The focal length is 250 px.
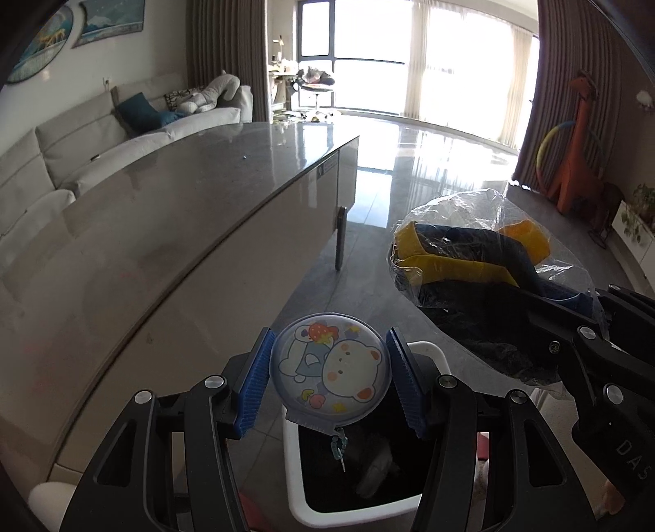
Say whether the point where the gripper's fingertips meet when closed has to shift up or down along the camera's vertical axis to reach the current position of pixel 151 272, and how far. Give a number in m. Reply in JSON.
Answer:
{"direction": "up", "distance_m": 0.036}

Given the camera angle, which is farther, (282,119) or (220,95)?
(282,119)

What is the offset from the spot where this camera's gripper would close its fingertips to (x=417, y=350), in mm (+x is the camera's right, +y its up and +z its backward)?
(112, -61, -160)

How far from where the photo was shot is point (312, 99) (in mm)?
3116

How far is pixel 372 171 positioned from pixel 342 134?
1007 millimetres

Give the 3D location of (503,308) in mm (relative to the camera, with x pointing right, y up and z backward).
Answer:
(67, -13, -79)

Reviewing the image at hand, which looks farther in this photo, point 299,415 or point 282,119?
point 282,119

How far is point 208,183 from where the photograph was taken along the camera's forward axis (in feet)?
1.197

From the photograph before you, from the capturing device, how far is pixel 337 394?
3.60 inches

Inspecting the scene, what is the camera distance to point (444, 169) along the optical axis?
1.723m

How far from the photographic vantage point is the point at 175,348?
0.751 ft

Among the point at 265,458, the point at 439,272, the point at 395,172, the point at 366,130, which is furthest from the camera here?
the point at 366,130

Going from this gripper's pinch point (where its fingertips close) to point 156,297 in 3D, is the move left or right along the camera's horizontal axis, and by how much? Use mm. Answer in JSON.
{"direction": "left", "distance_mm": 157}

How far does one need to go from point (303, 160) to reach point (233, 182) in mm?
139

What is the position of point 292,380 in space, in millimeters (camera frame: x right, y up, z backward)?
(-15, -43, -95)

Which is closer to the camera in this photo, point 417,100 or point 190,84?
point 190,84

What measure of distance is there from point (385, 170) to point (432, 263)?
1.667 meters

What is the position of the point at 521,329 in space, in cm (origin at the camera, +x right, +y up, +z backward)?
(6.8, -2.0, -6.8)

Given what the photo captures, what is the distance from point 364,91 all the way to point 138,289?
417.3 cm

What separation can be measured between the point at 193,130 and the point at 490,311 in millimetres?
1887

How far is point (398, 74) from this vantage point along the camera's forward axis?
2.764m

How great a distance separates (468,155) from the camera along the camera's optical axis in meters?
2.205

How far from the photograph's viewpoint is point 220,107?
5.337ft

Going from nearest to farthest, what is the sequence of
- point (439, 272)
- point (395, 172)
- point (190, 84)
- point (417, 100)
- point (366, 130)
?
point (439, 272)
point (395, 172)
point (190, 84)
point (366, 130)
point (417, 100)

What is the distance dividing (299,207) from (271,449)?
1.608 ft

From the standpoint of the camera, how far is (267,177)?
369 mm

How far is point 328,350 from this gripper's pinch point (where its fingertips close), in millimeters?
27
